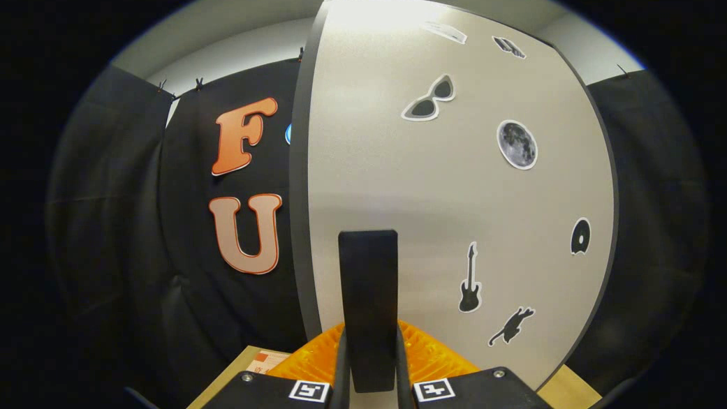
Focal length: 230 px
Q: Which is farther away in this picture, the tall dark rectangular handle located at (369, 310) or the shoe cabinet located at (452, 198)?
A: shoe cabinet
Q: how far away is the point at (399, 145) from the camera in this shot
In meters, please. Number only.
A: 0.143
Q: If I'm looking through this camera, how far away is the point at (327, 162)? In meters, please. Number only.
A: 0.143
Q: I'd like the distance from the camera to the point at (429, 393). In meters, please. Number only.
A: 0.051
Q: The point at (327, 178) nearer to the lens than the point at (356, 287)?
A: No
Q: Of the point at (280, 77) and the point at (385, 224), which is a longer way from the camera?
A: point at (280, 77)
